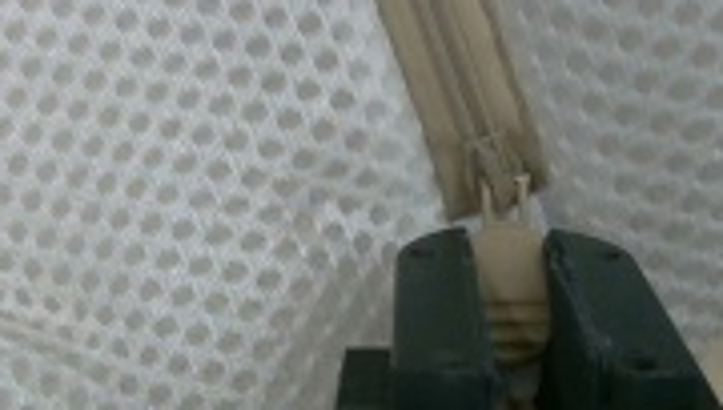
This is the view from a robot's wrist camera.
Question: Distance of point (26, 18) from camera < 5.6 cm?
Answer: nope

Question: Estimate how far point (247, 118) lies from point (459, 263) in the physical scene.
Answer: roughly 3.4 cm

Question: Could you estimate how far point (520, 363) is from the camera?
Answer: About 9.4 cm from the camera.

